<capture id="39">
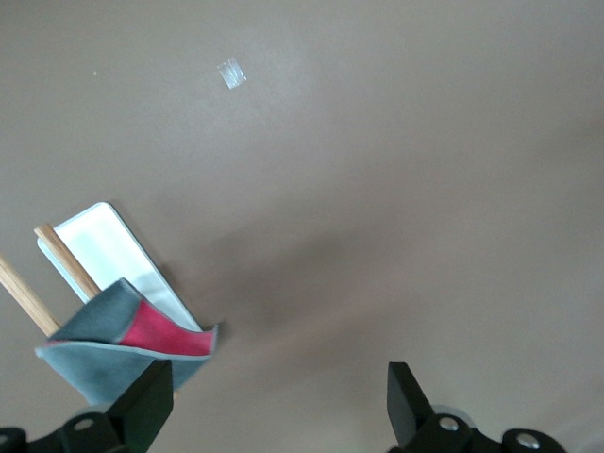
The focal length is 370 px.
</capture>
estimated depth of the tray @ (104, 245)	19.0 inches
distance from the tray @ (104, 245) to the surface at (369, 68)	16.4 inches
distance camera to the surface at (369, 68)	18.4 inches
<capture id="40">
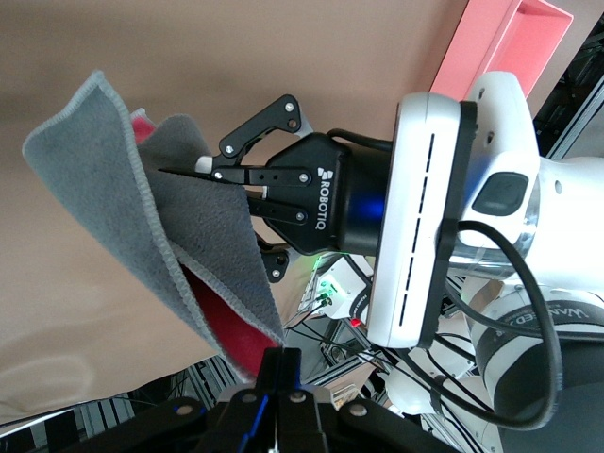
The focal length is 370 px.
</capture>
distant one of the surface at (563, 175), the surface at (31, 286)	The surface at (31, 286)
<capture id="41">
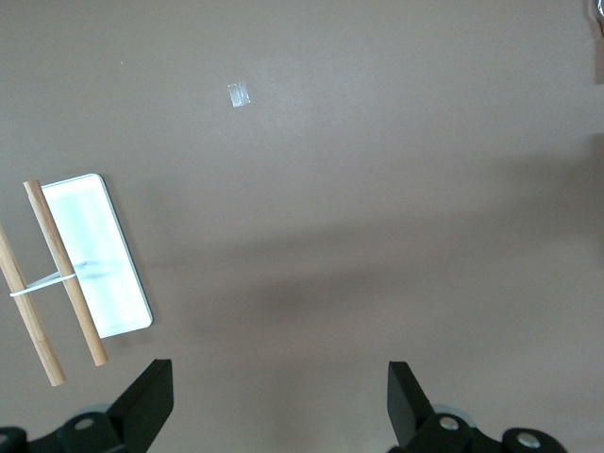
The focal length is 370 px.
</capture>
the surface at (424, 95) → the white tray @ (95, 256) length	20.8 inches
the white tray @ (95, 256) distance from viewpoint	21.2 inches
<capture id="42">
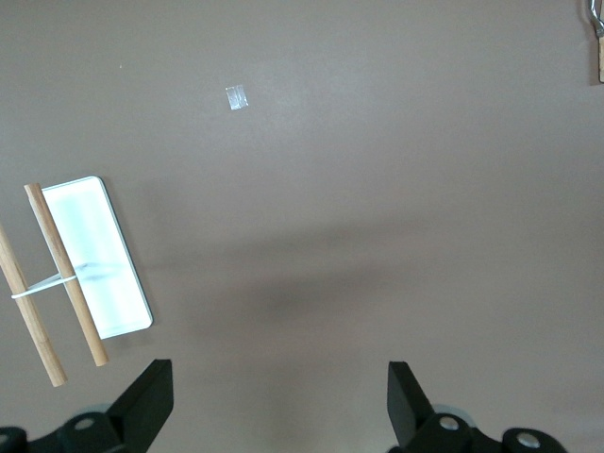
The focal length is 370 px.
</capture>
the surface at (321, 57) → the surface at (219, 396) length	21.6 inches
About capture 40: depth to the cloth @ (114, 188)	7.8 inches
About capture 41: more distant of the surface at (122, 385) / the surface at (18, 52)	The surface at (122, 385)
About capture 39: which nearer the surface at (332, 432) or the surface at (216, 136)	The surface at (216, 136)
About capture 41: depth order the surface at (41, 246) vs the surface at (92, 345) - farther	The surface at (41, 246)
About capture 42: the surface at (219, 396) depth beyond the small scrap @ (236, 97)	3.7 inches
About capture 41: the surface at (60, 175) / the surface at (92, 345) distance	9.7 inches
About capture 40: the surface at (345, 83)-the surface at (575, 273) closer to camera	The surface at (575, 273)
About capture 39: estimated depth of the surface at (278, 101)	18.3 inches
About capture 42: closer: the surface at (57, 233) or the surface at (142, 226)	The surface at (57, 233)
